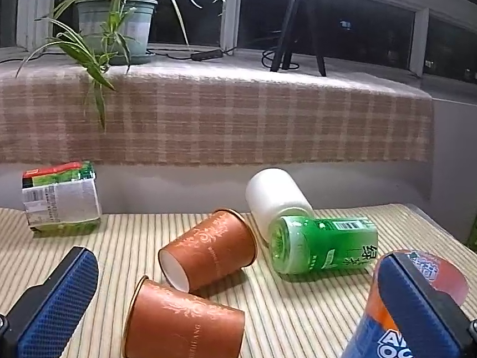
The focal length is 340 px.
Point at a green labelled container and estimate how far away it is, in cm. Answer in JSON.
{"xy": [326, 246], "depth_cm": 35.1}
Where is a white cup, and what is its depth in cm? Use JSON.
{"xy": [278, 197], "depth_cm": 41.2}
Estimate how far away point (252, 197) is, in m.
0.46
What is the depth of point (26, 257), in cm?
33.7
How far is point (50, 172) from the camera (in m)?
0.38
